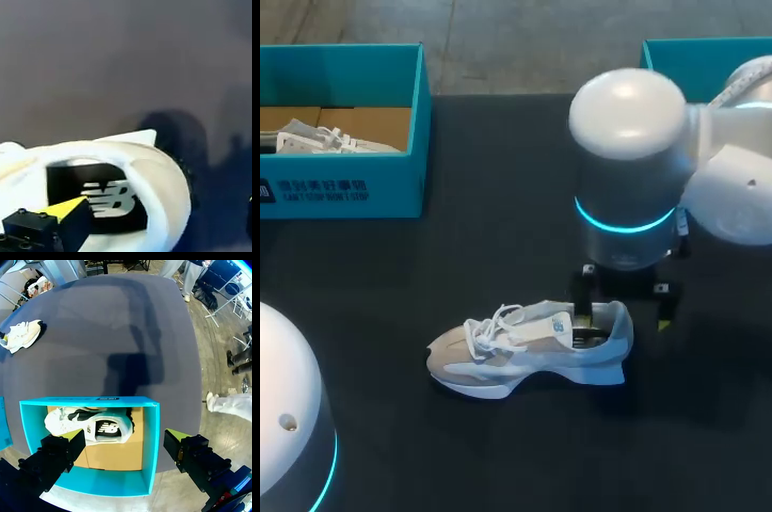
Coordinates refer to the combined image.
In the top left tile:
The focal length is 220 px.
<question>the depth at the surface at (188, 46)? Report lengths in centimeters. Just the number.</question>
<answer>21.2</answer>
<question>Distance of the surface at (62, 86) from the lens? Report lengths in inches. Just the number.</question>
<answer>8.7</answer>
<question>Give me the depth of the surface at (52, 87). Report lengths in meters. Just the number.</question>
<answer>0.222</answer>
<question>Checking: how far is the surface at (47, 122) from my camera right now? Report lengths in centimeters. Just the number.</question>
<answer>22.0</answer>
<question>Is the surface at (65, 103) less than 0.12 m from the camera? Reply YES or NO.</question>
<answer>NO</answer>
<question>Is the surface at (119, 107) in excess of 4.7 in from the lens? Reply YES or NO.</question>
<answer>YES</answer>
